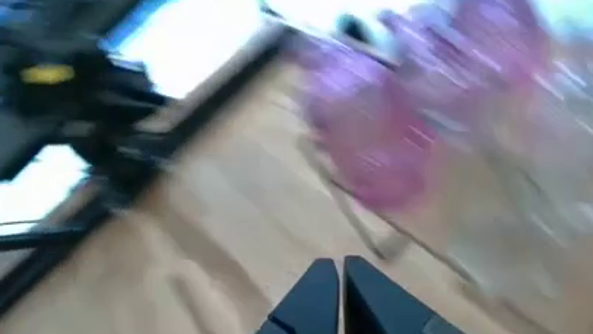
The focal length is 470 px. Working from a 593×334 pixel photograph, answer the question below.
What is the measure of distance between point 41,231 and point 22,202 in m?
0.29

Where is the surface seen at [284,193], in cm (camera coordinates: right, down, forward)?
(-1.6, 3.5, 62.8)

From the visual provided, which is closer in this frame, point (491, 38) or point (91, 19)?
point (491, 38)

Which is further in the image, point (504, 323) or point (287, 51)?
point (287, 51)

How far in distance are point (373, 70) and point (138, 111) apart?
15.60 inches

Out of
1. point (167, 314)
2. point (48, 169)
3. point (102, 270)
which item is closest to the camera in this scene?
point (167, 314)

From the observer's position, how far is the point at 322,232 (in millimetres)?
552

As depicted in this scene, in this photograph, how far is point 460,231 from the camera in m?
0.30

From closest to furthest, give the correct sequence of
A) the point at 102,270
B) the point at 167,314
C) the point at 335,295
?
1. the point at 335,295
2. the point at 167,314
3. the point at 102,270

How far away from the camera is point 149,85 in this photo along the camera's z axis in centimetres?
63.5

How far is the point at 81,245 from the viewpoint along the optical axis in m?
0.78

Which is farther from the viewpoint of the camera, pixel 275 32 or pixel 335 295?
pixel 275 32

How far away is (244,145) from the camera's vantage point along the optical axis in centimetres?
74.3

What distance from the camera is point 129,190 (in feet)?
2.58

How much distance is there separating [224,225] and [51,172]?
56.5cm

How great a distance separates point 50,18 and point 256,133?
71.6cm

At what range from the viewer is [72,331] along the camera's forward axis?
64.4 cm

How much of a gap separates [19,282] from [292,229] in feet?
1.65

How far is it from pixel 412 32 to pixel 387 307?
26.8cm

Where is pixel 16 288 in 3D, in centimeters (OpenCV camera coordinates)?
(-46.0, 19.9, 75.9)

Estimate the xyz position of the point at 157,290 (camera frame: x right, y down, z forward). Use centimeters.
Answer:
(-18.5, 16.5, 61.9)

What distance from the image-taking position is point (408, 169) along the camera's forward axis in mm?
325

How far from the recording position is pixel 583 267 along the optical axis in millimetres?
396
